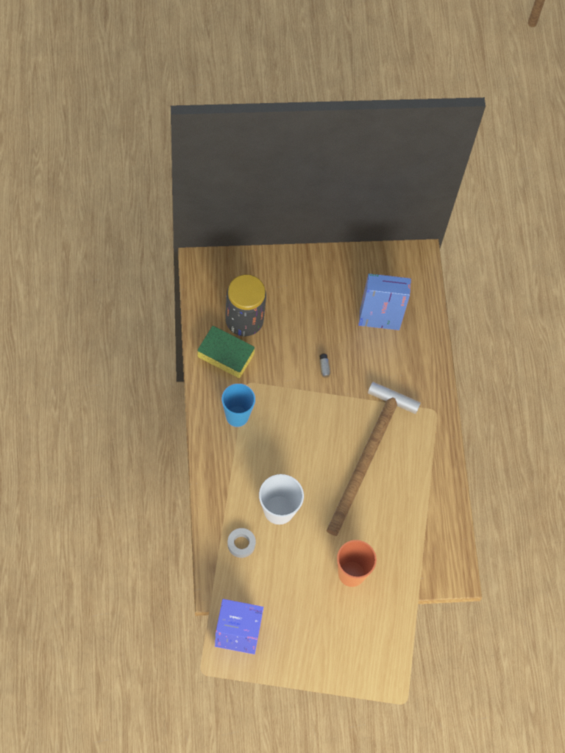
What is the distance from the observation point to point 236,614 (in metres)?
2.905

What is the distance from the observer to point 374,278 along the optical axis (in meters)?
3.151

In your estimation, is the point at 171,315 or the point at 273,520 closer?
the point at 273,520

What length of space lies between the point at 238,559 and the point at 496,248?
153.9cm

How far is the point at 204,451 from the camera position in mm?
3165

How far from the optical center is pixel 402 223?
3315 millimetres

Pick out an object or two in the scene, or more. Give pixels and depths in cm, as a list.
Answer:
- box [238, 626]: 289.6 cm
- plug [324, 365]: 323.3 cm

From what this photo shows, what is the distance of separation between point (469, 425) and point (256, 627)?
1.310 metres

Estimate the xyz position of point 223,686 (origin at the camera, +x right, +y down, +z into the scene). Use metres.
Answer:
(-0.144, 0.756, 3.730)

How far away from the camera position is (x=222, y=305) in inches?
129.86

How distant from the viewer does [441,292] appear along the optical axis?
334.1cm

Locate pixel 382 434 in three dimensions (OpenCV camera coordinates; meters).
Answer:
(0.209, 0.120, 3.180)

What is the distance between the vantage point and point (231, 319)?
3.217m

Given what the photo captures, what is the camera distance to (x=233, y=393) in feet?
10.342

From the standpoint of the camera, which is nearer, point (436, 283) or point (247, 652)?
point (247, 652)

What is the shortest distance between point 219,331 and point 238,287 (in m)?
0.123

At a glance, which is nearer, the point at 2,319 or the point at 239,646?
the point at 239,646

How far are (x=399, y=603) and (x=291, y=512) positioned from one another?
0.286m
